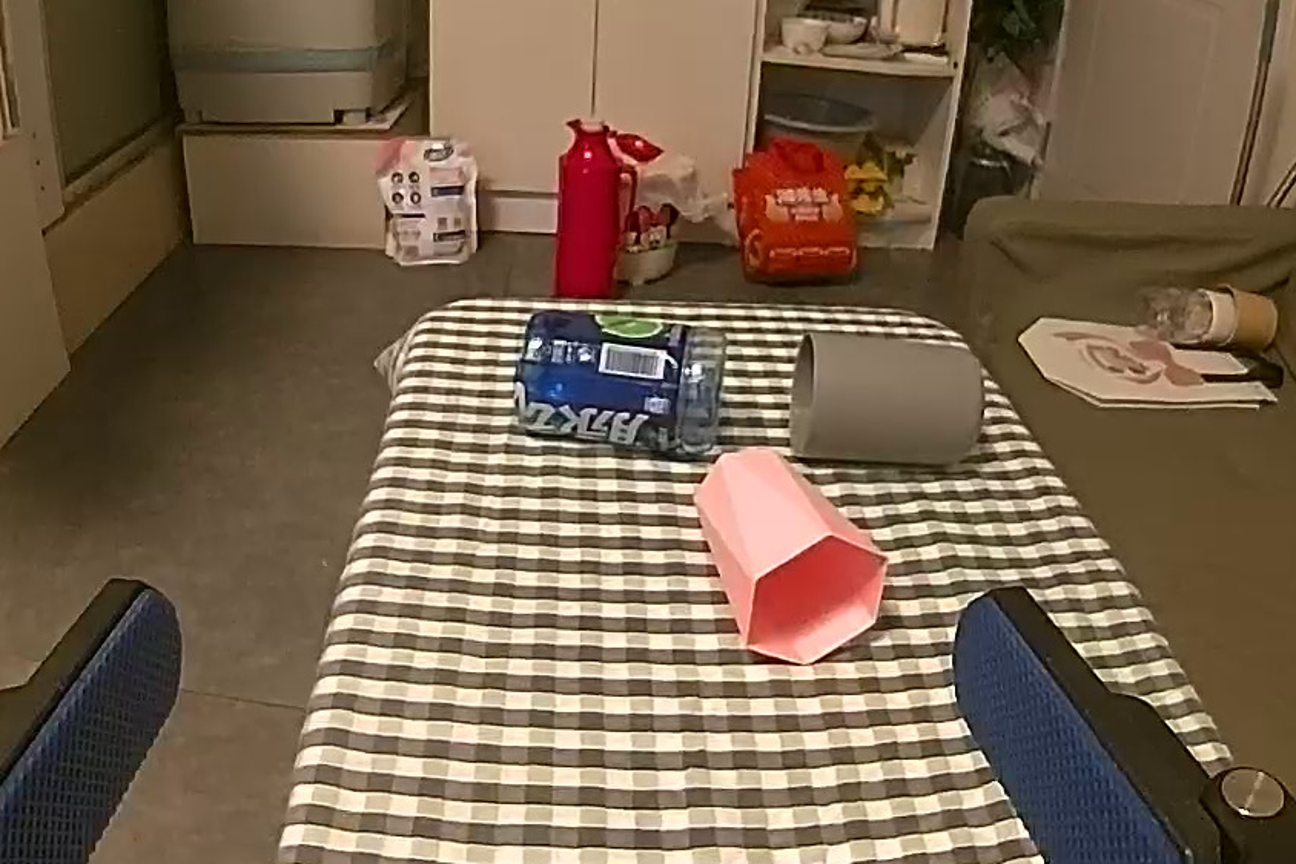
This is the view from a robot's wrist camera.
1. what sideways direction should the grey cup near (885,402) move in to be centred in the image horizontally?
left
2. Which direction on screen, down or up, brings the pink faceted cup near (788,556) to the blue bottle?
up
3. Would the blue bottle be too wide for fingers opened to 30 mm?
Yes.
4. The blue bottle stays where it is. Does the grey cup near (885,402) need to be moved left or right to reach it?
left
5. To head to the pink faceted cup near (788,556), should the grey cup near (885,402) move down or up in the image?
down
